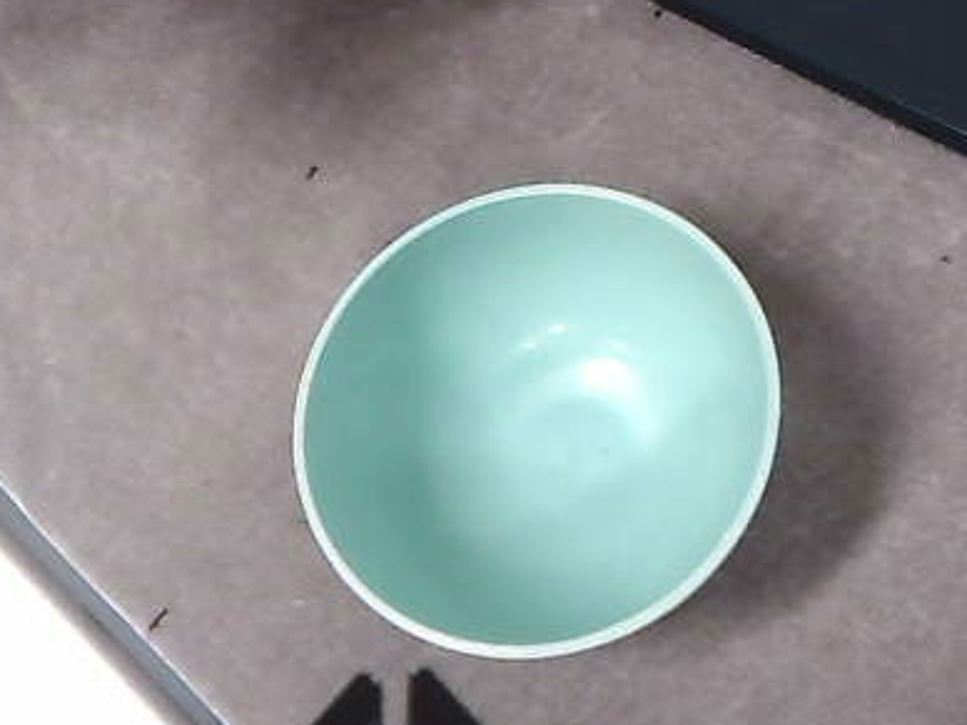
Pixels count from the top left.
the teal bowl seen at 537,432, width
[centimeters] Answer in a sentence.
The span of the teal bowl seen at 537,432 from edge to edge is 12.1 cm.
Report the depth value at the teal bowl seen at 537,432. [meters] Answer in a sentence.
Along the camera's viewing axis, the teal bowl seen at 537,432 is 0.323 m out.
